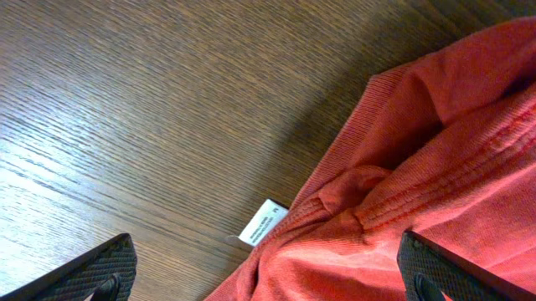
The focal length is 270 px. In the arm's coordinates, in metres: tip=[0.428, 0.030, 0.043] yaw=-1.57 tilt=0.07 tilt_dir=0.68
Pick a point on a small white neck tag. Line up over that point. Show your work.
Small white neck tag: pixel (270, 213)
Where the gripper would land: (271, 176)
Offset right in the picture ≈ 0.000 m
Offset up in the picture ≈ -0.024 m
Picture right, in the arm's axes = (cos(yaw), sin(yaw)) = (cos(-1.57), sin(-1.57)) = (0.001, -1.000)
Picture up, in the arm's axes = (-sin(yaw), cos(yaw)) = (1.000, 0.001)
Move = offset right × picture right + offset up × picture up = 0.000 × (0.001, -1.000) + (-0.024) × (1.000, 0.001) = (-0.024, 0.000) m
Target = tip + move = (0.428, 0.030) + (-0.024, 0.000) = (0.404, 0.030) m
Distance to move = √((-0.024)² + 0.000²) = 0.024 m
Lined up already (within 0.02 m)? 0.024 ≥ 0.02, so no
